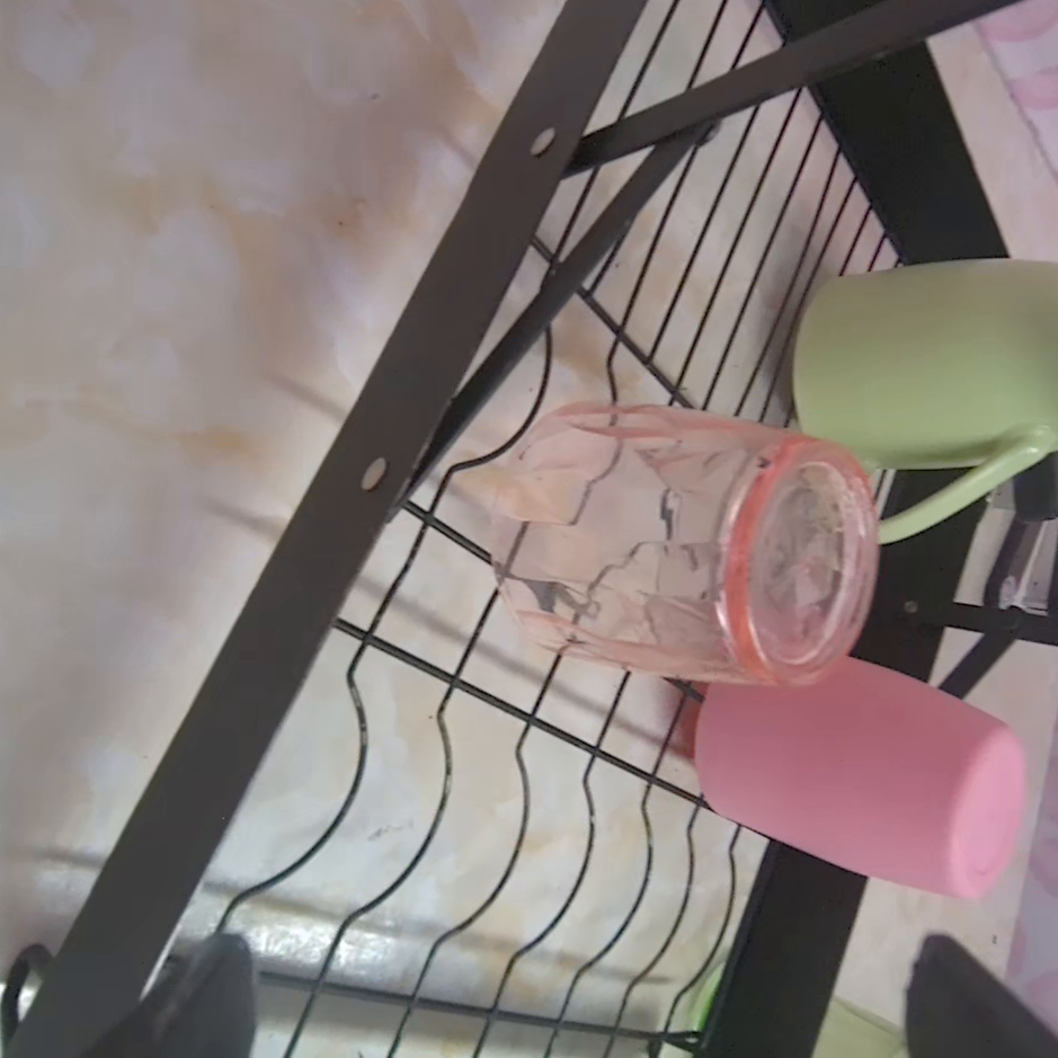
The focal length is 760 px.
To grasp the solid pink cup at pixel x=860, y=765, the gripper must open about 7.1 cm.
As for the dish rack at pixel x=567, y=972 and the translucent pink cup at pixel x=679, y=531, the farther away is the dish rack.
The photo places the pale-green mug at a depth of 28.6 cm.
